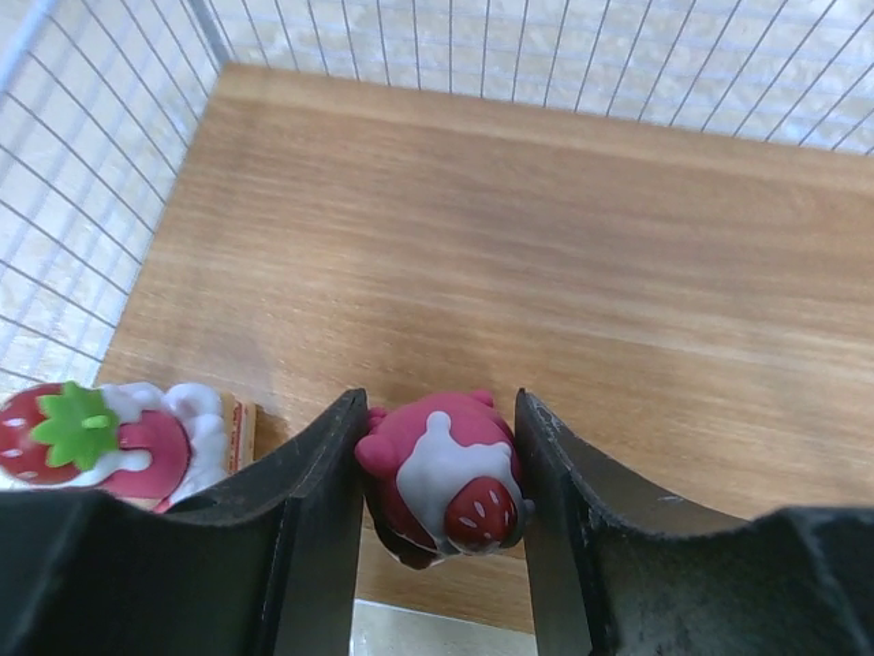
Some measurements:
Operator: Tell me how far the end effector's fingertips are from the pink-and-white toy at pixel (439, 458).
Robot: 0.036 m.
